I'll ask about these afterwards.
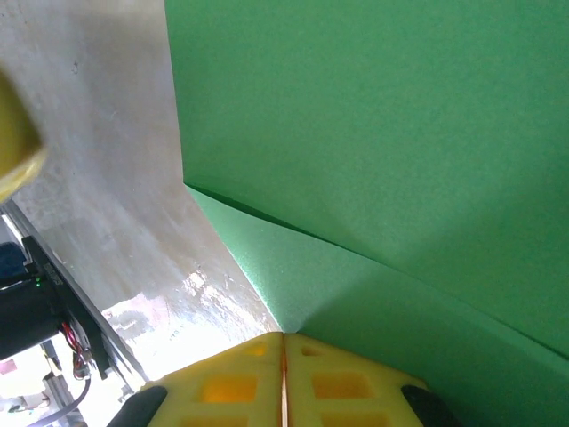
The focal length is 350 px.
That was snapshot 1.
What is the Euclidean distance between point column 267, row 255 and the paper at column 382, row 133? 4.3 cm
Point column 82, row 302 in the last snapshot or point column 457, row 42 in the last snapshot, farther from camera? Point column 82, row 302 in the last snapshot
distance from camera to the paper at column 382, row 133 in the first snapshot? 5.2 cm
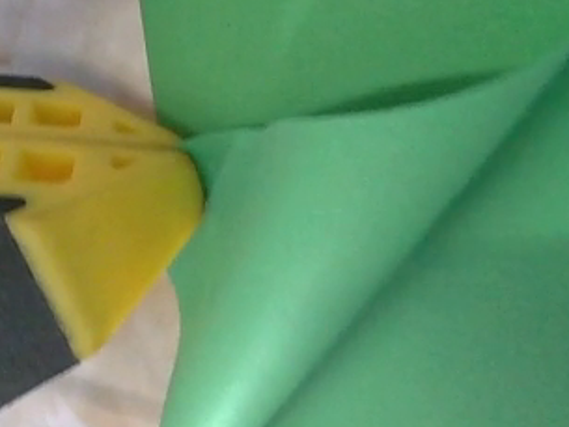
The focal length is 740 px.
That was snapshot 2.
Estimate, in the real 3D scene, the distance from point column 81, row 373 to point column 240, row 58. 11.4 cm
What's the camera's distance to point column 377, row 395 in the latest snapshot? 13.4 cm
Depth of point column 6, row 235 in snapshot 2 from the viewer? 11.3 cm
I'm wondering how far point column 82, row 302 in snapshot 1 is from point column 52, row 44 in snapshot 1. 23.7 cm
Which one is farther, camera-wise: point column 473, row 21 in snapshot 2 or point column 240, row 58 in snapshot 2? Point column 240, row 58 in snapshot 2
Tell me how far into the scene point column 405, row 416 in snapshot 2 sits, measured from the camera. 13.1 cm
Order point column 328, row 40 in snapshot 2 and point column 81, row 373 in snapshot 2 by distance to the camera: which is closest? Point column 328, row 40 in snapshot 2
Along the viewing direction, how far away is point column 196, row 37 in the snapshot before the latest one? 7.7 cm
